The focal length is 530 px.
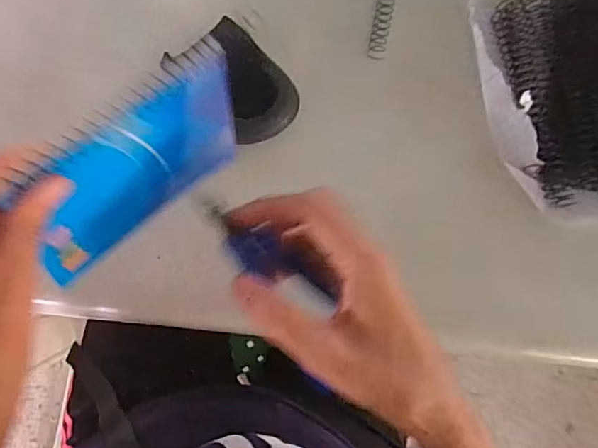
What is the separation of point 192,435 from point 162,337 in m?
0.135

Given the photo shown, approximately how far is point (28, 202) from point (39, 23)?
0.207 metres

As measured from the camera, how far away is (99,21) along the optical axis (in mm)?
363

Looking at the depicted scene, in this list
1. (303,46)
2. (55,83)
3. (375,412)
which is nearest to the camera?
(375,412)

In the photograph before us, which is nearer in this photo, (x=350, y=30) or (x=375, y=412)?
(x=375, y=412)

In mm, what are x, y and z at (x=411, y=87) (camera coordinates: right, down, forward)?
(77, -97, 397)

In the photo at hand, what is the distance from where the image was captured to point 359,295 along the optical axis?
26.9 cm

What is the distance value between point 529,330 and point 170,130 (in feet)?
0.933

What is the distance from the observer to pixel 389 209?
38.8 centimetres

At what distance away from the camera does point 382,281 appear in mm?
268

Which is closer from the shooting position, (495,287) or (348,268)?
(348,268)

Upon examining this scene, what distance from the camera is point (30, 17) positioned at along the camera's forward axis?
355 millimetres

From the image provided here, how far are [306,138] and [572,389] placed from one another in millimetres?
1147

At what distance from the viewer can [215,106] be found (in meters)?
0.279

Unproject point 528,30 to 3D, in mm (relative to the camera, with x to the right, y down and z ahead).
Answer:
(162, -140, 416)

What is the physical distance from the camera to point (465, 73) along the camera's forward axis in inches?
16.11

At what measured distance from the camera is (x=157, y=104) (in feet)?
0.822

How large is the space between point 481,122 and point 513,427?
1.021 meters

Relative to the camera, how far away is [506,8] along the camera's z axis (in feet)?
1.372

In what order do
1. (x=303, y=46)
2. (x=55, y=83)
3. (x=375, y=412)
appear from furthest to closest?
1. (x=303, y=46)
2. (x=55, y=83)
3. (x=375, y=412)

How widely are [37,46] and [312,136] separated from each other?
20.4cm

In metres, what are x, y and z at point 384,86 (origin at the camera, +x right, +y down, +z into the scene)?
(0.059, -0.098, 0.393)
